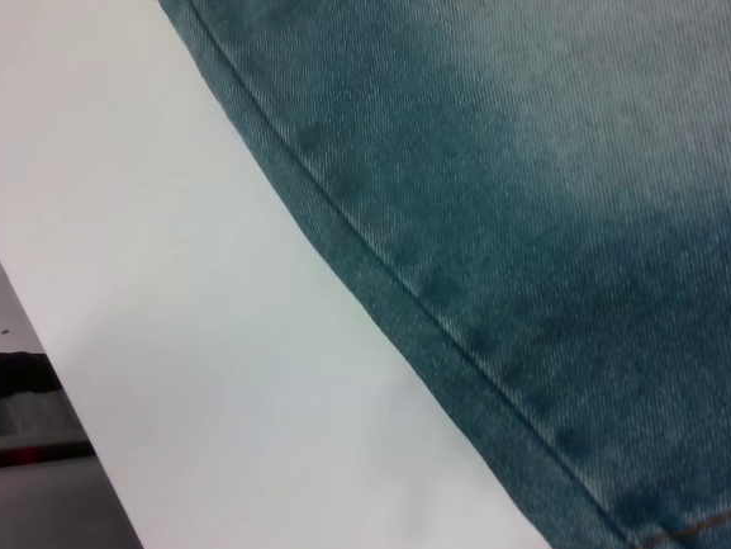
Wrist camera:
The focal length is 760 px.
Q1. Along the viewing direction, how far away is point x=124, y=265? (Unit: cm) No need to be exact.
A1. 28 centimetres or so.

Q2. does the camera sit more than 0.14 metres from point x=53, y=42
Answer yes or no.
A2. Yes

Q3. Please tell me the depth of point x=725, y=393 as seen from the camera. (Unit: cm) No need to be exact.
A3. Around 19 centimetres.

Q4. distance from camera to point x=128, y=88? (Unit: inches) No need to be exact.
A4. About 11 inches.

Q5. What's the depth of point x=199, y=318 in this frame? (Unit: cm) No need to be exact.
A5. 27 centimetres from the camera.

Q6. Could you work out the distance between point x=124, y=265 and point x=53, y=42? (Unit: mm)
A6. That's roughly 101 millimetres.

